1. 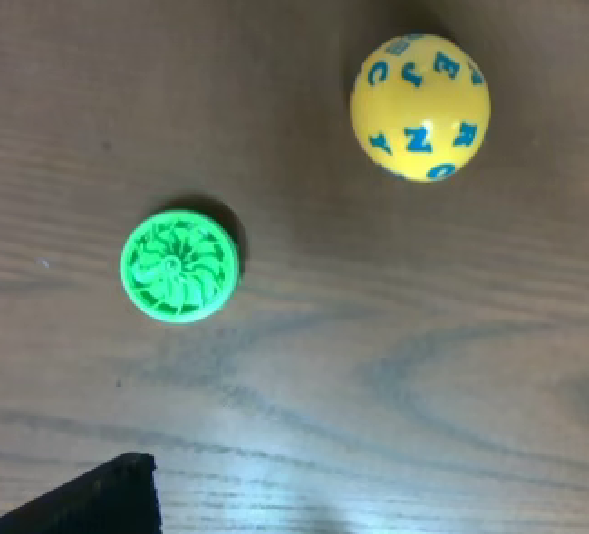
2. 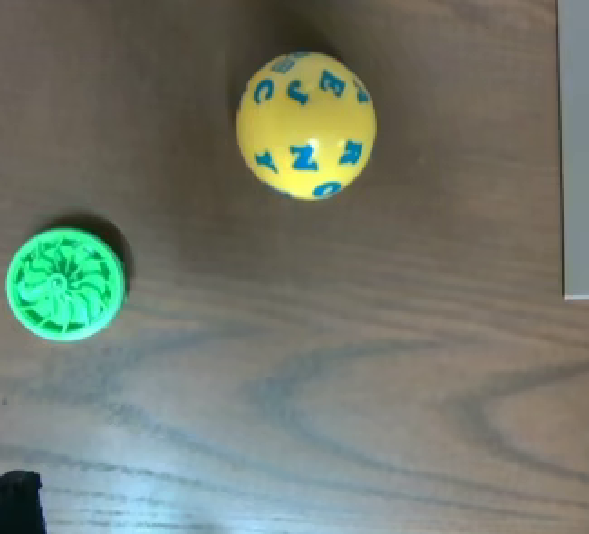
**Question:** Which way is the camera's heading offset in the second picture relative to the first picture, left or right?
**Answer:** Right.

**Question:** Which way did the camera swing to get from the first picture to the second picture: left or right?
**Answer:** Right.

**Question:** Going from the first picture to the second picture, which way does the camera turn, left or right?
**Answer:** Right.

